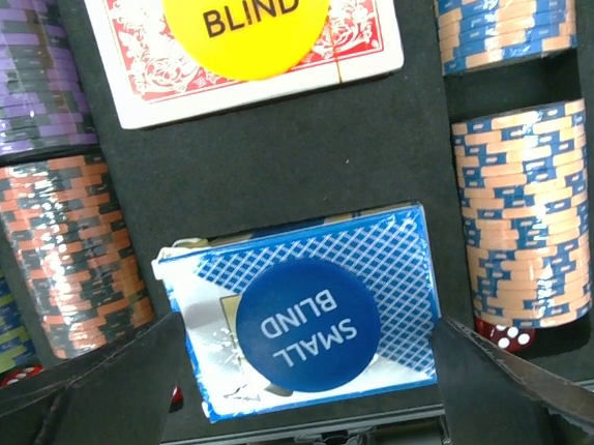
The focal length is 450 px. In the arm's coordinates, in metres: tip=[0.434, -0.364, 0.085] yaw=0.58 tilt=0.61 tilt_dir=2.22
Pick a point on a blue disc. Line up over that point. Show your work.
Blue disc: at (306, 315)
Spot straight below the gripper: (307, 323)
Error right in the image ≈ -0.001 m
Error up in the image ≈ 0.003 m
Image right, in the arm's axes = (cos(yaw), sin(yaw)) = (cos(0.58), sin(0.58)) = (0.836, 0.548)
Image up, in the arm's axes = (-sin(yaw), cos(yaw)) = (-0.548, 0.836)
Move = error right * image right + error up * image up = -0.001 * (0.836, 0.548) + 0.003 * (-0.548, 0.836) = (-0.002, 0.002) m
Target = tip + move = (0.434, -0.364) + (-0.002, 0.002) = (0.432, -0.362) m
Length of the move = sqrt((-0.002)^2 + 0.002^2) = 0.003 m
Lined up already (within 0.02 m)? 0.003 < 0.02, so yes
